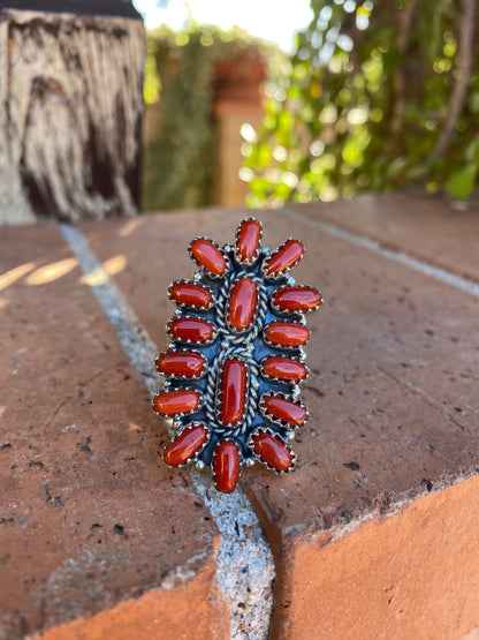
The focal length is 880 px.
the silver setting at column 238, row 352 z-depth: 0.174 meters
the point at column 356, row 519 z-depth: 0.156 meters
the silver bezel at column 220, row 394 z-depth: 0.171 meters
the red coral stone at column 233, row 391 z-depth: 0.168 meters
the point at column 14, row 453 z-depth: 0.164 meters
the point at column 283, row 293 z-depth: 0.177 meters
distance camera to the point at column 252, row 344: 0.176 meters
